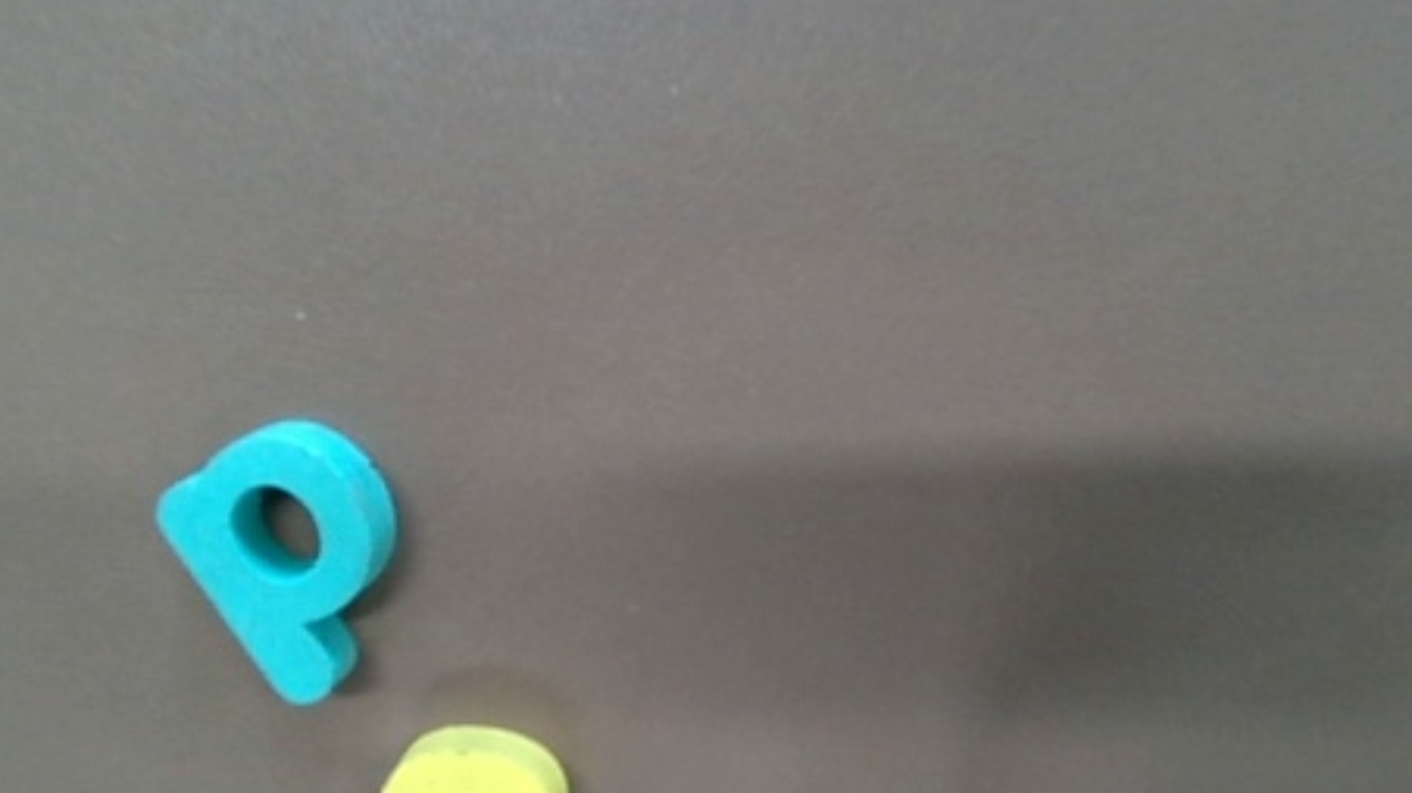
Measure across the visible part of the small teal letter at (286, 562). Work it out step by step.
Actual size ~ 2.5 cm
Edge pixels: (218, 613), (384, 491)
Size in pixels = sqrt((384 - 218)**2 + (613 - 491)**2) = 206 px
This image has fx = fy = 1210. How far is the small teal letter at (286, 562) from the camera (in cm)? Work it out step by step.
Depth = focal length * actual size / size in pixels = 1210 * 2.5 / 206 = 14.7 cm
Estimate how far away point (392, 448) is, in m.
0.150
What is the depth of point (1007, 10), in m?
0.131
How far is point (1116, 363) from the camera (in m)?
0.137
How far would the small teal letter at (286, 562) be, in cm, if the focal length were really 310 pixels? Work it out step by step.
Depth = focal length * actual size / size in pixels = 310 * 2.5 / 206 = 3.8 cm
